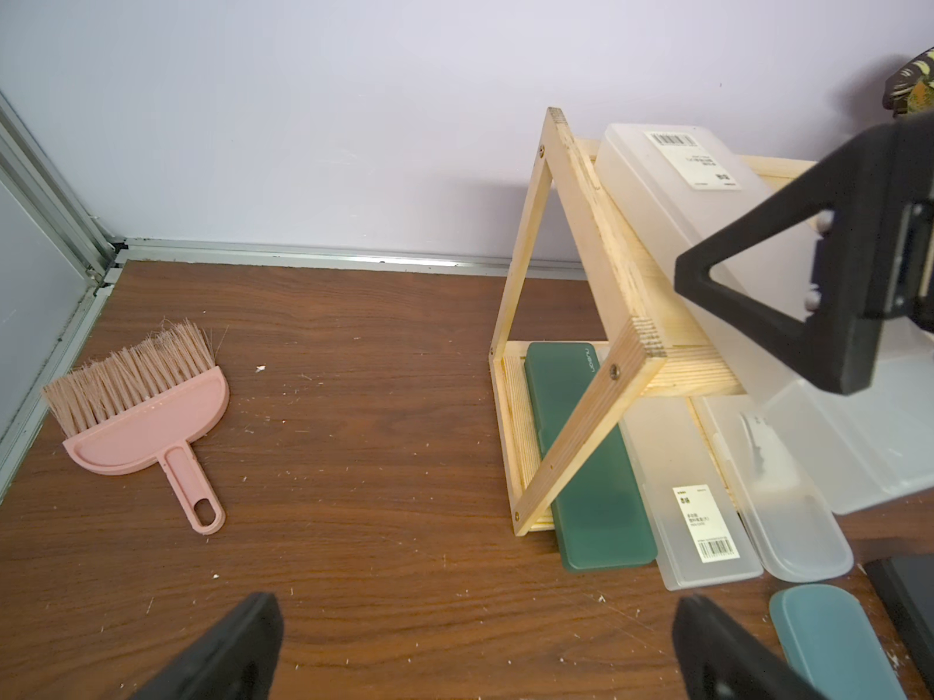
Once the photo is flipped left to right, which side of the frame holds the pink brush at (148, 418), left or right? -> Right
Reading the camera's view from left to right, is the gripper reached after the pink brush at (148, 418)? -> Yes
